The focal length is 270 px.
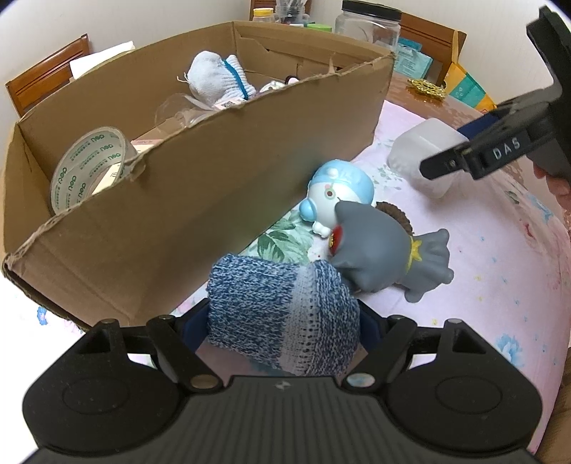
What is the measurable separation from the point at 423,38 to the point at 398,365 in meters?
1.090

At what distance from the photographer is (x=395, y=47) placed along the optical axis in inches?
11.18

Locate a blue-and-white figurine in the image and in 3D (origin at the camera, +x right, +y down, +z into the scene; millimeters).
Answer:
(339, 193), at (36, -29, 160)

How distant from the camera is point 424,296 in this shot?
0.527 ft

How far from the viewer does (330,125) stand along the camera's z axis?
16.0 cm

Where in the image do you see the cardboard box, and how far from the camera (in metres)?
(200, 200), 0.111 metres

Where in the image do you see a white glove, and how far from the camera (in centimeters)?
(218, 79), 25.0 centimeters

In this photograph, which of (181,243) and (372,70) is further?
(372,70)

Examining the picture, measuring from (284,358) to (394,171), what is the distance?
0.650 ft

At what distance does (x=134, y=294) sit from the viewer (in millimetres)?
113

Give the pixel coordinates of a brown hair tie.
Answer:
[396,212]

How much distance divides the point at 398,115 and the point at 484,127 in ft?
0.441

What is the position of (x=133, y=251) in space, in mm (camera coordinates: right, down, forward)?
(-61, 5, 97)

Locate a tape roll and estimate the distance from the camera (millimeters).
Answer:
(89, 164), 178 millimeters

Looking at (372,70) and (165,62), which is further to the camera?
(165,62)

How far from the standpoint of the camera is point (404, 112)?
1.017ft

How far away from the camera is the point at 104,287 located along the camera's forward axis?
9.5cm

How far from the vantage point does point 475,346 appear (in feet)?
0.221

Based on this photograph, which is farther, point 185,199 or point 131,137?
point 131,137

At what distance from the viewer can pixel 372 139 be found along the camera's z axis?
0.812 feet

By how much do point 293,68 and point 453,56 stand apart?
2.633ft

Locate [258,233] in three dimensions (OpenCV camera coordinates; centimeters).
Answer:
(-1.6, -0.4, 18.0)

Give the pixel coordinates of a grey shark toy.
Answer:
(378, 257)
